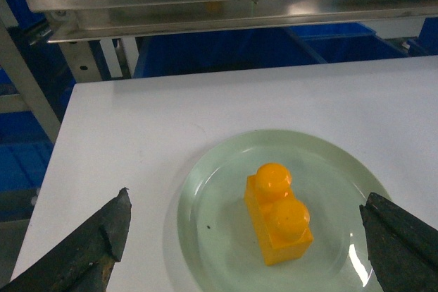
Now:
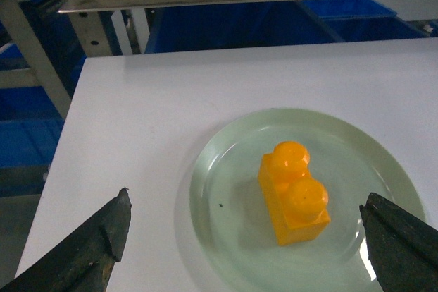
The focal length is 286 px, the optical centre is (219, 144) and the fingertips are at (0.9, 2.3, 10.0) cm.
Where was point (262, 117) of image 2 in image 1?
[246, 139]
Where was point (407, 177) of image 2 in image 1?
[386, 193]
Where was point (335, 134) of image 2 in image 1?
[317, 153]
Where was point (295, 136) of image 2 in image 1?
[278, 157]
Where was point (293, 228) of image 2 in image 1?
[278, 248]
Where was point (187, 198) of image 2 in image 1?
[175, 221]
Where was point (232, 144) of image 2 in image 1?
[218, 166]
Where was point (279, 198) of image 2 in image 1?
[263, 219]
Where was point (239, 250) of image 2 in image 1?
[227, 271]
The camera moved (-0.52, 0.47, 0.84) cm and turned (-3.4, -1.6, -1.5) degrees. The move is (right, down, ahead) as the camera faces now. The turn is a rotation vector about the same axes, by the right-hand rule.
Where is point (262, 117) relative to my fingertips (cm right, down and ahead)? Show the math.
In image 1: (246, 139)
Lens distortion: small
With the camera's turn undone = (246, 139) rotated by (3.4, 1.6, 1.5) degrees = (255, 123)
Disparity in x = 255 - 262 = -7 px, too small to triangulate
Depth ≈ 28.5 cm
Right of the camera = (x - centre x) · depth / focal length = (262 - 219) · 28.5 / 286 = 4.3 cm
Down from the camera = (y - centre y) · depth / focal length = (117 - 144) · 28.5 / 286 = -2.7 cm
Offset = (right, down, depth) - fingertips = (4.3, -2.7, 28.5) - (0.9, 2.3, 10.0) = (3.4, -5.0, 18.5) cm
Between the fingers? no
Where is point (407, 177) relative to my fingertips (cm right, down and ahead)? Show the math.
In image 1: (386, 193)
Lens distortion: small
With the camera's turn undone = (386, 193) rotated by (3.4, 1.6, 1.5) degrees = (394, 181)
Disparity in x = 394 - 407 = -13 px
Pixels from centre = 394 - 219 = 175 px
Depth = (focal length · move right - pixels from centre · move ahead) / disparity = (286 · (-0.52) - 175 · 0.84) / (-13) = (-148.72 - 147) / (-13) = -295.72 / (-13) = 22.7 cm
Right of the camera = (x - centre x) · depth / focal length = (407 - 219) · 22.7 / 286 = 14.9 cm
Down from the camera = (y - centre y) · depth / focal length = (177 - 144) · 22.7 / 286 = 2.6 cm
Offset = (right, down, depth) - fingertips = (14.9, 2.6, 22.7) - (0.9, 2.3, 10.0) = (14.0, 0.3, 12.7) cm
Between the fingers? no
